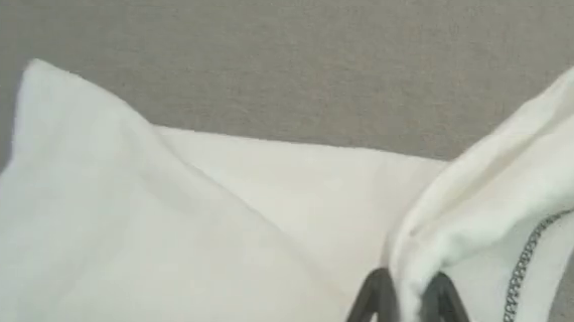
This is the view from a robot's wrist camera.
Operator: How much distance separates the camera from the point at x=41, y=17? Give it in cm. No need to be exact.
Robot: About 36 cm from the camera.
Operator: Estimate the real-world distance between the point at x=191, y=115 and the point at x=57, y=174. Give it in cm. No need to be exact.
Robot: roughly 7 cm
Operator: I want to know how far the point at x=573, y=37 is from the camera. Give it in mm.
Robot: About 269 mm.
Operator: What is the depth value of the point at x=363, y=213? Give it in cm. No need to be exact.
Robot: Somewhere near 22 cm.
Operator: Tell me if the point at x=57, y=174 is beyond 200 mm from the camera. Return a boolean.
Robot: True
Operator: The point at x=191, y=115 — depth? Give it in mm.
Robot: 281 mm.
